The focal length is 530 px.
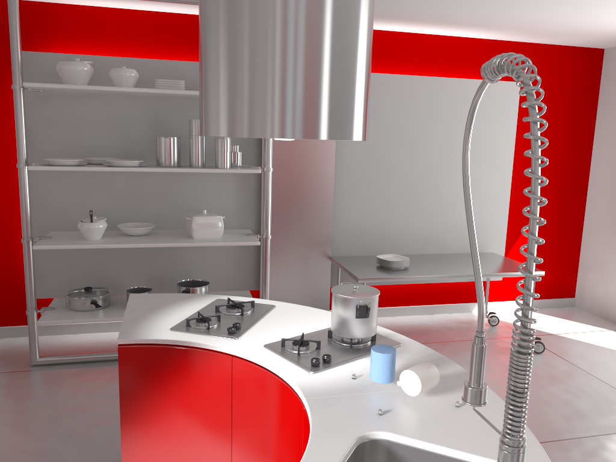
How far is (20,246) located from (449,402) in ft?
12.4

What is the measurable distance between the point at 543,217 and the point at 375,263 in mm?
2135

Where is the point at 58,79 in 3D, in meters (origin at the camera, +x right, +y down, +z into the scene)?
(-1.78, -1.08, 3.82)

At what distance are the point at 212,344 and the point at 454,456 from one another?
0.99 metres

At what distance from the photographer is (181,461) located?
2.13m

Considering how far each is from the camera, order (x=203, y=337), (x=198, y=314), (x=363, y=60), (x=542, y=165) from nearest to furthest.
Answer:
(x=542, y=165) < (x=363, y=60) < (x=203, y=337) < (x=198, y=314)

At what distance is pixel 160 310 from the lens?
7.80ft

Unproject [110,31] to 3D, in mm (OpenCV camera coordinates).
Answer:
(-1520, -1538, 4115)

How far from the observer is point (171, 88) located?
11.9ft

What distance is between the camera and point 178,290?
388 centimetres

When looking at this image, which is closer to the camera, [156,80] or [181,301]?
[181,301]

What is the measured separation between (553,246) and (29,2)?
5139mm

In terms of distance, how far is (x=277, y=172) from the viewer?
4245 mm

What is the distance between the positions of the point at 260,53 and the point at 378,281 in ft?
7.97

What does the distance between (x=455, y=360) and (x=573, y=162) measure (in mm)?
2561

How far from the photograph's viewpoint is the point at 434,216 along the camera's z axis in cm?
472

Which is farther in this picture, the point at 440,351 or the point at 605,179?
the point at 605,179

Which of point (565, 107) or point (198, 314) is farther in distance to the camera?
point (565, 107)

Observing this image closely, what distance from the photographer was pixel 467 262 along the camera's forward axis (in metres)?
4.42

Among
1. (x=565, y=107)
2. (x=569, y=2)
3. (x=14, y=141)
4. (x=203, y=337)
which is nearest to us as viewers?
(x=203, y=337)

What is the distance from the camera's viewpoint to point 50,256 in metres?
4.01

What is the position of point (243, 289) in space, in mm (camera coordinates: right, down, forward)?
(-530, 480, 4415)

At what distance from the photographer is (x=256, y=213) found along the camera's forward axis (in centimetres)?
433
